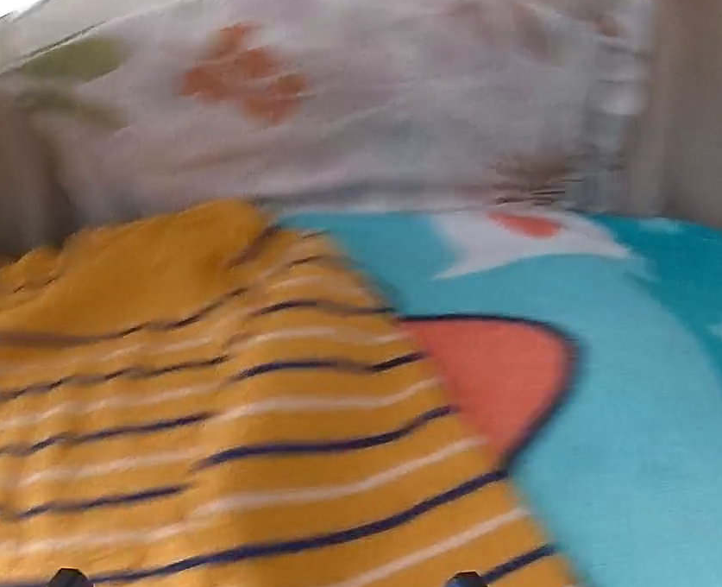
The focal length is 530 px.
<question>Please identify which of the spot at (639, 466) and the spot at (543, 45) is nearest the camera.</question>
<answer>The spot at (639, 466)</answer>
<question>Say the depth of the spot at (13, 177). Answer in millimetres.</question>
<answer>402 millimeters</answer>
<question>I want the one farther from the camera, the spot at (202, 362) or the spot at (335, 452).</question>
<answer>The spot at (202, 362)</answer>
